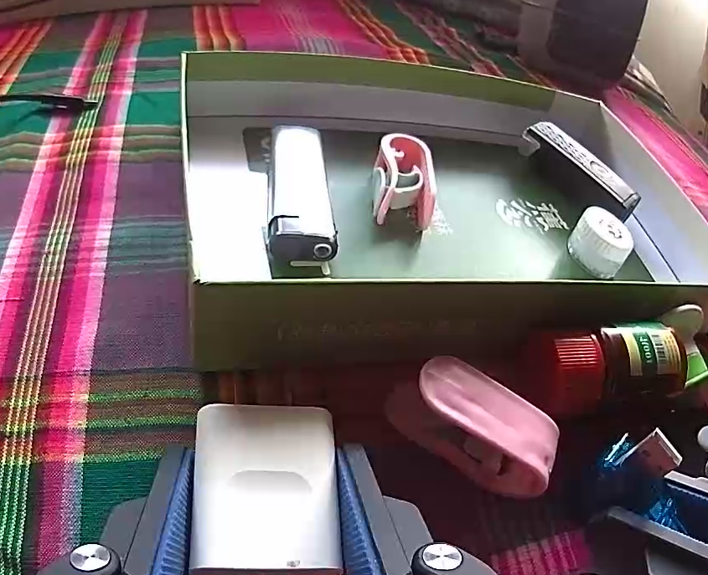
Okay, how far behind the surface at x=105, y=433 does the surface at x=635, y=390 sit in cm? Tell me briefly.
By about 2.1 cm.

From the camera's point of view, is the surface at x=405, y=242 or the surface at x=684, y=258 farther away? Tell me briefly.
The farther one is the surface at x=684, y=258.

What's the depth of the surface at x=70, y=33 in this frame in cm? Tell me briefly.
The surface at x=70, y=33 sits about 29.7 cm away.

Tell me if the surface at x=266, y=151 is nearer to the camera than 12 cm. True or false?
False

Give me the depth of the surface at x=609, y=310. Measure in cm. Tell me briefly.
About 15.8 cm from the camera.

